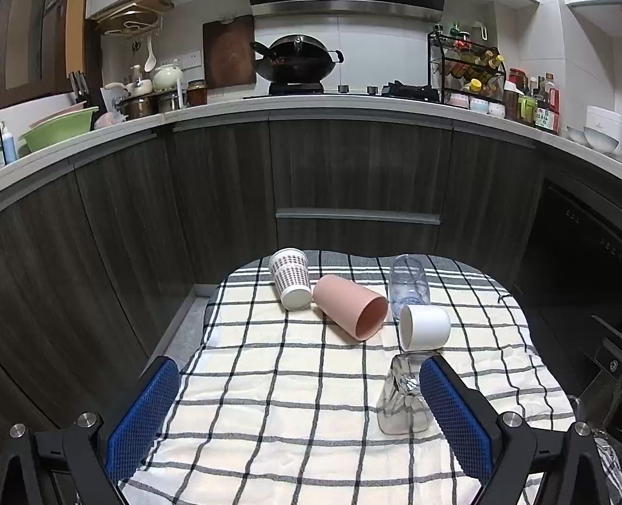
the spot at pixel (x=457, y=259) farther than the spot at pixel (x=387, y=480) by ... 82.5 centimetres
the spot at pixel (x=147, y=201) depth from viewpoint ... 83.7 centimetres
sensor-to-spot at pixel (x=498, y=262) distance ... 103.7 centimetres
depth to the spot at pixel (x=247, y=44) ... 116.6 centimetres
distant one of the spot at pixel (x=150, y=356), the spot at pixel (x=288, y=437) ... The spot at pixel (x=150, y=356)
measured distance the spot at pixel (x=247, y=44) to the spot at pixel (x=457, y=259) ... 139.8 centimetres
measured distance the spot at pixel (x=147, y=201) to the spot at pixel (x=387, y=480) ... 96.0 centimetres
